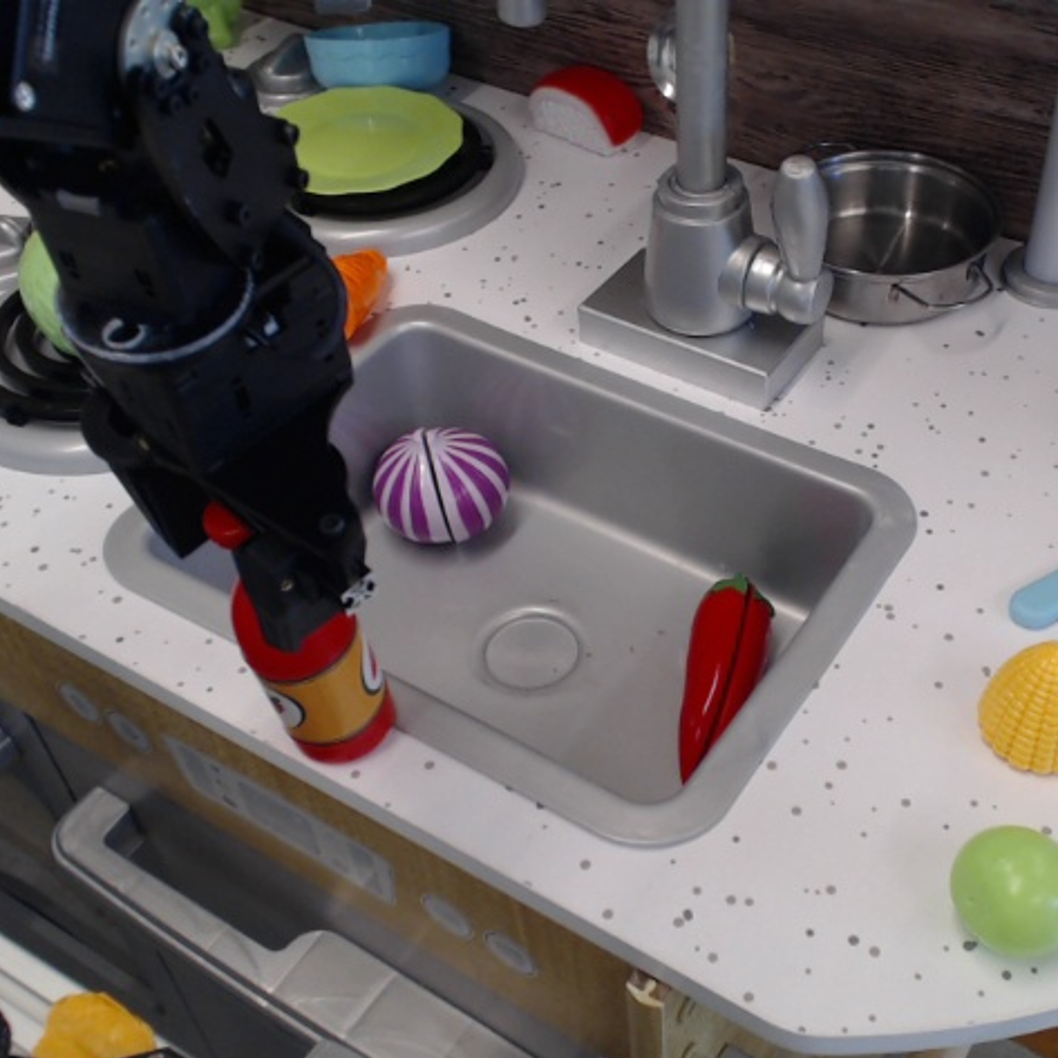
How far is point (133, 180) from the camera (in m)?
0.25
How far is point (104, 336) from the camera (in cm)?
27.6
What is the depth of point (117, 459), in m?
0.34
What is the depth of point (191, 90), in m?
0.23
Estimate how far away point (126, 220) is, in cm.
25.0
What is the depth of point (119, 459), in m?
0.34
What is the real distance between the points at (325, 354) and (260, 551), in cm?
4.9
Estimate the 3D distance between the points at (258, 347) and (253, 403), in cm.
1.6
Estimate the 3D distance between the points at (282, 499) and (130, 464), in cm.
6.3
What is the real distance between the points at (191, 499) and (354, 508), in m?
0.07
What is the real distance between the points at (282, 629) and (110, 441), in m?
0.06
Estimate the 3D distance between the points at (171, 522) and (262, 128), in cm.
14.9
